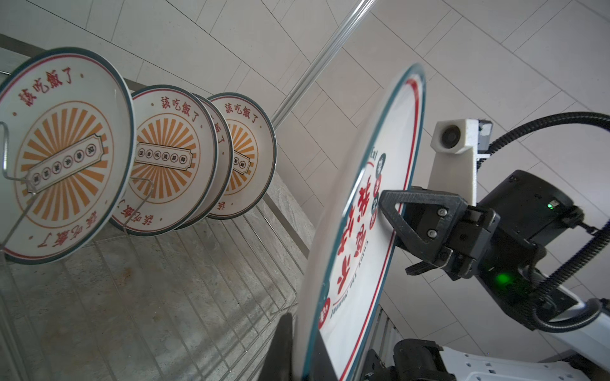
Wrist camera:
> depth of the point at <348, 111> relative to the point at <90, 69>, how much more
21.5 inches.
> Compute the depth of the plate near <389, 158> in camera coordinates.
6.7 inches.
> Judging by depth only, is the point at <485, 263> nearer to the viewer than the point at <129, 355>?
No.
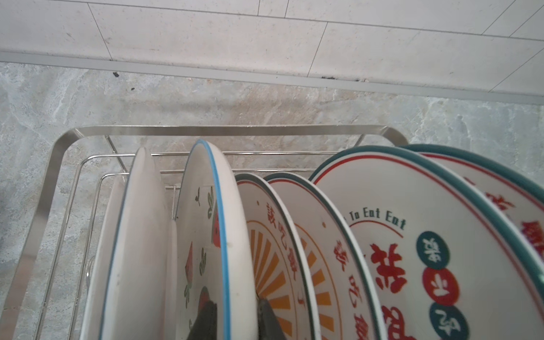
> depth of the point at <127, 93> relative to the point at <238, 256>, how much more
10.0 inches.
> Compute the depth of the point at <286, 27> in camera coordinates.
14.3 inches.
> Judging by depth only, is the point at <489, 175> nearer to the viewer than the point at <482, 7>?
Yes.
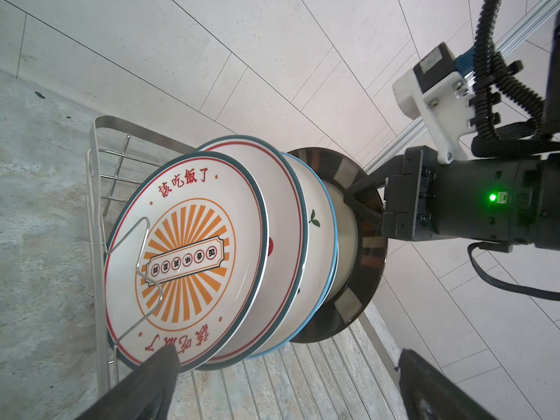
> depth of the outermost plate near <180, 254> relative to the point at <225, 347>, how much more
1.6 inches.
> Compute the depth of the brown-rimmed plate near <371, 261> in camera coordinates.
9.4 inches.
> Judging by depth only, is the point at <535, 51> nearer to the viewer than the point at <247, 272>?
No.
